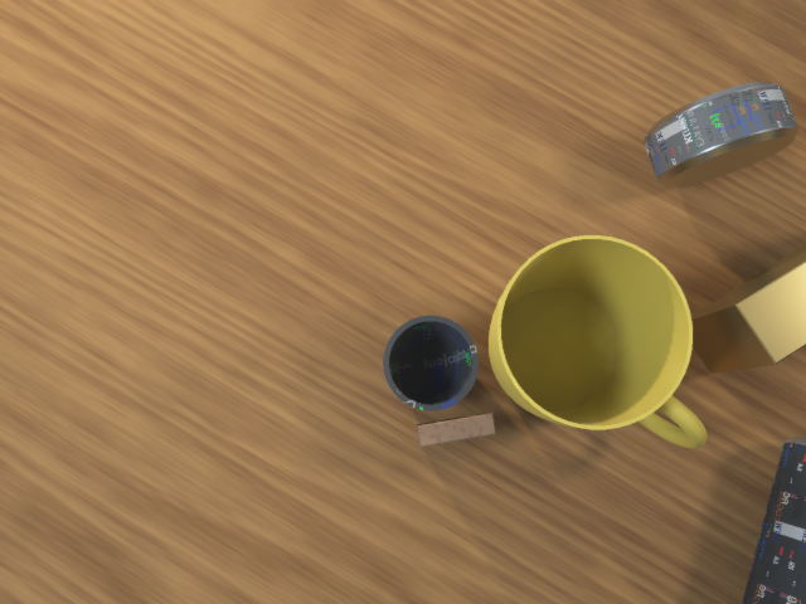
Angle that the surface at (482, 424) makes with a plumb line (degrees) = 90 degrees
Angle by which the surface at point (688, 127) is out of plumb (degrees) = 46 degrees
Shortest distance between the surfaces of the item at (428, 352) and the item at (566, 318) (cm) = 0.7 centimetres
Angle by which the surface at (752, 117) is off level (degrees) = 3 degrees
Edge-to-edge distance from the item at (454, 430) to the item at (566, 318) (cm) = 1.4 centimetres
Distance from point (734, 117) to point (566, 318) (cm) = 15.7 centimetres
